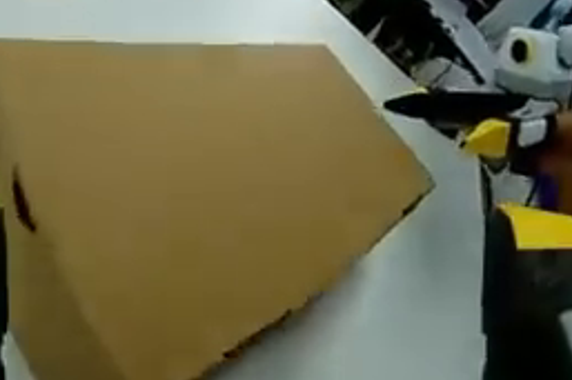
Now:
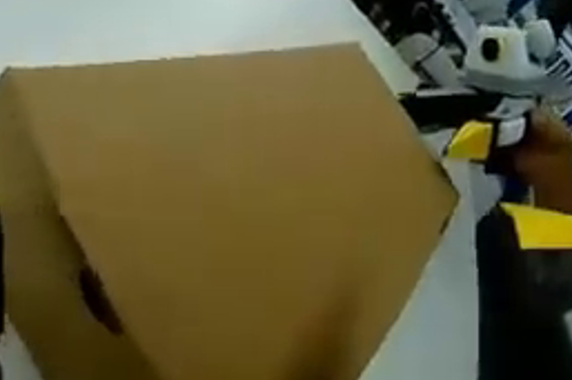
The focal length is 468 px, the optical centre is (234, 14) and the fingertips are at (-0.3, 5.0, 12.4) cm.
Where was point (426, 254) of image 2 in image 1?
[386, 226]
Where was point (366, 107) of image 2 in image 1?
[330, 95]
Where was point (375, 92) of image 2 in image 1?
[339, 82]
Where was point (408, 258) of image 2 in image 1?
[361, 226]
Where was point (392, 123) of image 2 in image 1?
[357, 111]
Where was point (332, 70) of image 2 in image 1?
[297, 63]
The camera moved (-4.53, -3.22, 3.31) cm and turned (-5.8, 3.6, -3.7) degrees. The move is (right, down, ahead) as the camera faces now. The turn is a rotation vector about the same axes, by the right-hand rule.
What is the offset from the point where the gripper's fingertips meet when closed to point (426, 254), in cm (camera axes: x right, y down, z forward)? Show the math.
Match in image 1: (386, 226)
Lens distortion: too large to triangulate
Depth ≈ 23.7 cm
Right of the camera ≈ 11.5 cm
Down from the camera ≈ 14.4 cm
Offset = (right, down, depth) - fingertips = (11.5, 14.4, 23.7) - (-0.3, 5.0, 12.4) = (11.8, 9.4, 11.3) cm
If I closed now, would that point be between the fingertips? no
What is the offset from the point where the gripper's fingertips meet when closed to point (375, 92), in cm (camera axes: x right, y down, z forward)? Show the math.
Match in image 1: (339, 82)
Lens distortion: small
Without the rotation = (339, 82) rotated by (5.8, -3.6, 3.7) degrees = (305, 39)
Disparity in x = 305 - 375 = -70 px
Pixels from centre = 305 - 234 = 71 px
Depth = (focal length * move right - pixels from centre * move ahead) / disparity = (468 * (-4.53) - 71 * 3.31) / (-70) = (-2120.04 - 235.01) / (-70) = -2355.05 / (-70) = 33.6 cm
Right of the camera ≈ 10.5 cm
Down from the camera ≈ 5.8 cm
Offset = (right, down, depth) - fingertips = (10.5, 5.8, 33.6) - (-0.3, 5.0, 12.4) = (10.8, 0.8, 21.2) cm
If I closed now, would that point be between the fingertips? no
